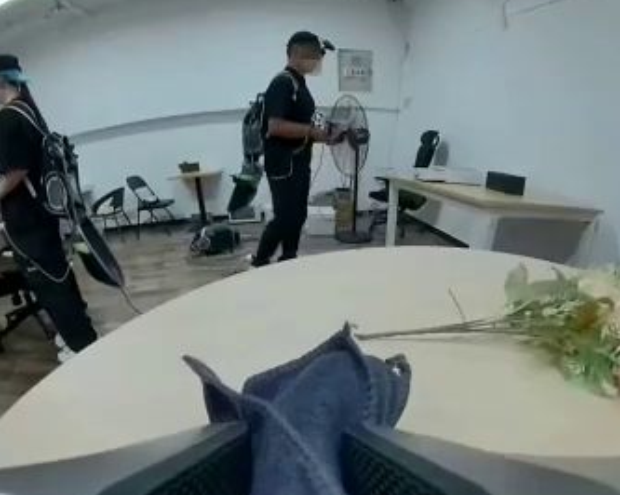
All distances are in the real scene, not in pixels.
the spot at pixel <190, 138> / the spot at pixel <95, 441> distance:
4.03 metres
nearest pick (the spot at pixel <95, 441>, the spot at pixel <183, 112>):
the spot at pixel <95, 441>
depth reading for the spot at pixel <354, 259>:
0.51 metres
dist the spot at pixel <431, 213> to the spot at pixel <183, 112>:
3.43 metres
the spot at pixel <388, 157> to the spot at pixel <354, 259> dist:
3.98 metres
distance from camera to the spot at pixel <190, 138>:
3.54 metres
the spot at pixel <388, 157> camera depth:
4.09 metres
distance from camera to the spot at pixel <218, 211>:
3.94 metres
